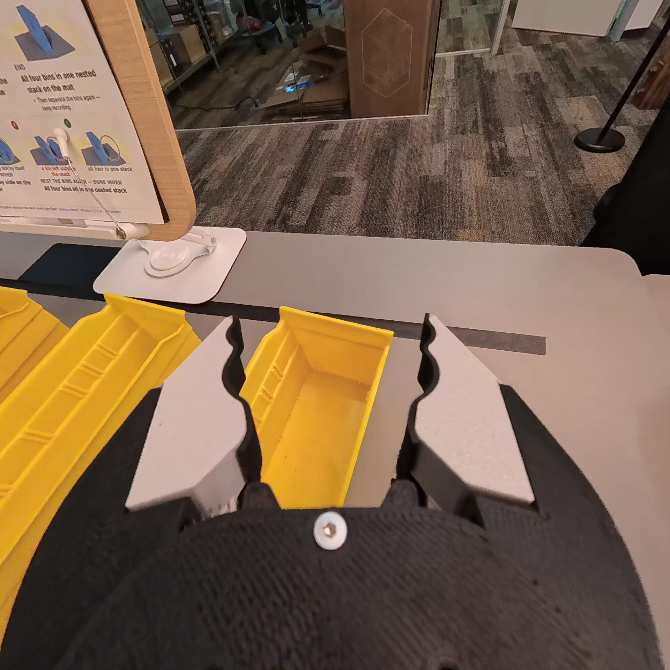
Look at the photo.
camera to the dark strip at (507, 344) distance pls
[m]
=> 0.32 meters
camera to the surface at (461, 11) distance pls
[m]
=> 3.37 meters
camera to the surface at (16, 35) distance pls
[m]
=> 0.22 meters
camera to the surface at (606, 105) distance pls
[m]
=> 1.89 meters
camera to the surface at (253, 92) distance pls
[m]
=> 2.91 meters
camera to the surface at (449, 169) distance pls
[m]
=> 1.73 meters
